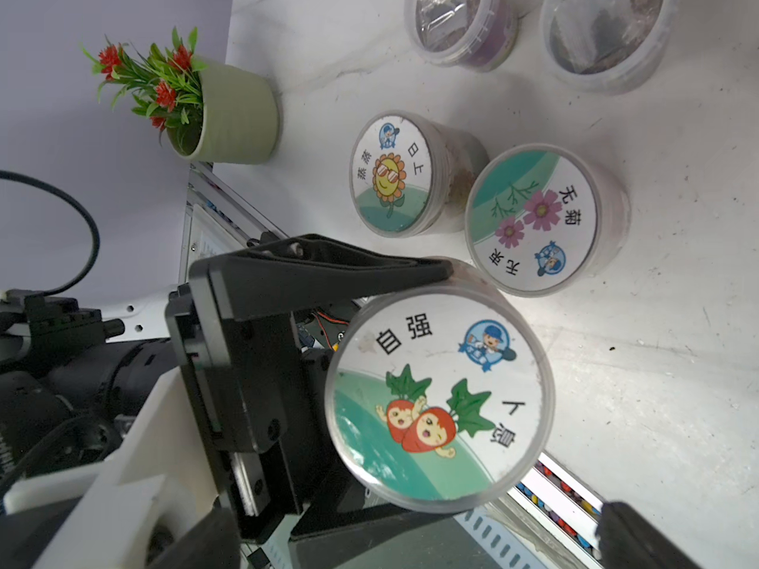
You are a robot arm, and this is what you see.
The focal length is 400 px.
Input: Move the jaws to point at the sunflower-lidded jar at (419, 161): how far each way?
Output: 0.1 cm right, 4.7 cm up
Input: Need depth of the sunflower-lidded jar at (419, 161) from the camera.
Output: 27.0 cm
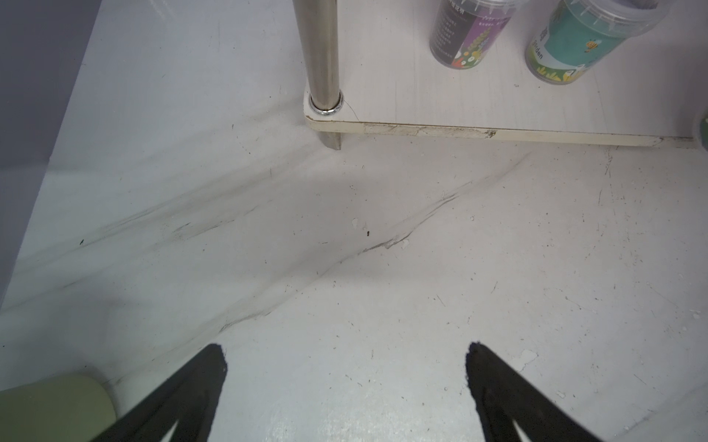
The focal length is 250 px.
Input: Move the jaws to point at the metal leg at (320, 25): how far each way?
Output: 1.6 cm left, 11.7 cm up
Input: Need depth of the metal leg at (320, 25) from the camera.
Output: 14.6 cm
